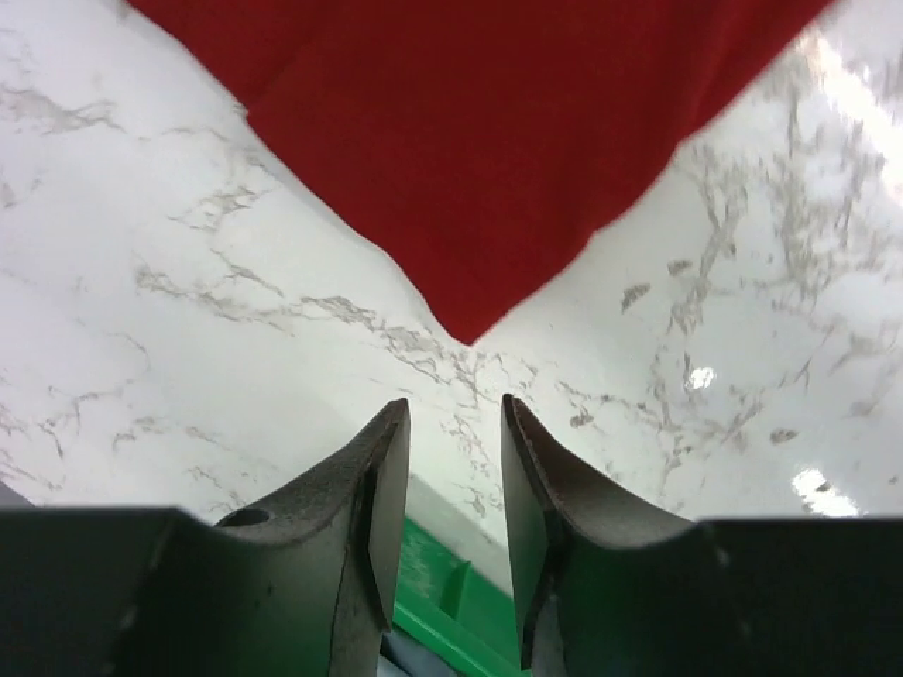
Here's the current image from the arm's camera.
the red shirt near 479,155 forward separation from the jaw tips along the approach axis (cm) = 10
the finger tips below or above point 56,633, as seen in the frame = above
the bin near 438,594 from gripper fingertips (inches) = 6
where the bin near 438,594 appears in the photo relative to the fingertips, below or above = below
